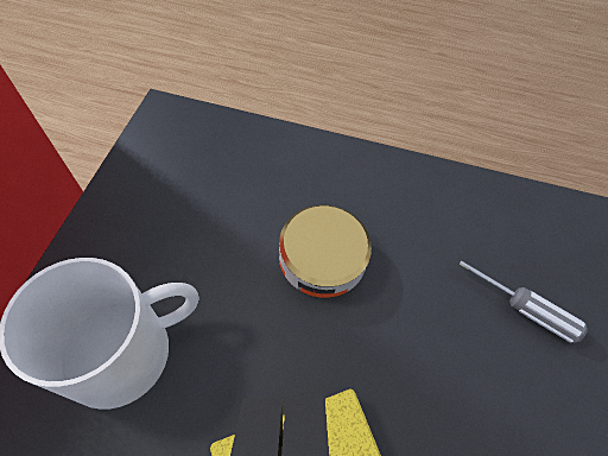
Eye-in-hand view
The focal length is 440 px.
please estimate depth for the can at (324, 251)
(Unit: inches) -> Approx. 15.4 in
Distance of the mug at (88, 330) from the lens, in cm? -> Approx. 37.4 cm
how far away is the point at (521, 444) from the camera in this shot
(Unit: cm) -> Approx. 35.3 cm
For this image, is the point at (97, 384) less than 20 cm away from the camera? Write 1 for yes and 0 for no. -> 0
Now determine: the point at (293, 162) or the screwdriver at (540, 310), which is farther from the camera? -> The point at (293, 162)
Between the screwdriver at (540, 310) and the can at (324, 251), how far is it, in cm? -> Approx. 20.1 cm
